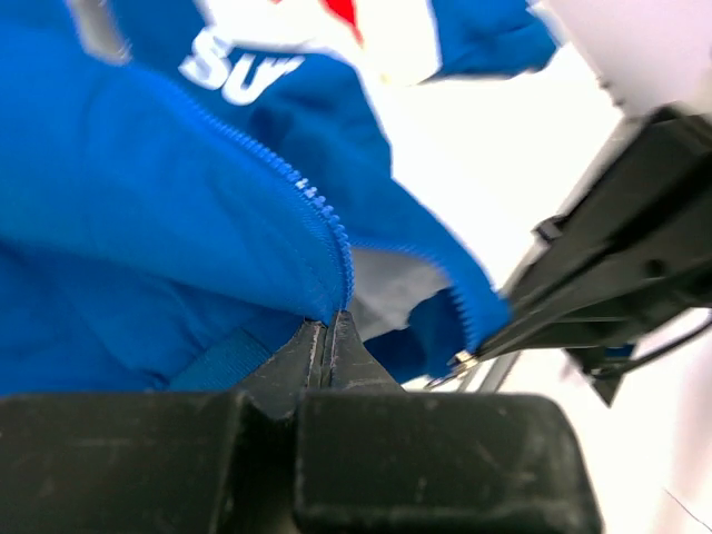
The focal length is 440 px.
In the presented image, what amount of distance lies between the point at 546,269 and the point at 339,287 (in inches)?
3.87

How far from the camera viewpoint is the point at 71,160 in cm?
19.0

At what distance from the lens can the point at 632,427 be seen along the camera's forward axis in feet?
1.41

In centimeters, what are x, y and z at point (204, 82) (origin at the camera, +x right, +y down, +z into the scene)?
(-9.9, -12.9, 29.8)

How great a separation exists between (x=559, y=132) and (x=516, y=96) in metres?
0.07

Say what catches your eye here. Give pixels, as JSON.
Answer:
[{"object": "zipper teeth", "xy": [300, 189]}]

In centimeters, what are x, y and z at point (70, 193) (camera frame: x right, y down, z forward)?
(-12.1, -3.4, 18.9)

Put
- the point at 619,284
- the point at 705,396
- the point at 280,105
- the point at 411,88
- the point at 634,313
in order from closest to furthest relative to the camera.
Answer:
the point at 619,284
the point at 634,313
the point at 280,105
the point at 411,88
the point at 705,396

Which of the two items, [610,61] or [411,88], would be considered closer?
[411,88]

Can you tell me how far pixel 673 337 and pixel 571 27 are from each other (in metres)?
0.40

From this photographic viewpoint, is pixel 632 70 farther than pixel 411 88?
Yes

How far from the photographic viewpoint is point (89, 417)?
0.113 ft

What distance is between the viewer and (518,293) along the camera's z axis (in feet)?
0.64

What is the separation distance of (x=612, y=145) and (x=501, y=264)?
256mm

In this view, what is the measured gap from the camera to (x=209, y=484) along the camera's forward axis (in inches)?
1.40

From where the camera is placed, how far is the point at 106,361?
22.4cm

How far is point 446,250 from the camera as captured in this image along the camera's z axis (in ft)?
0.64

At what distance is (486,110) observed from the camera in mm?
435
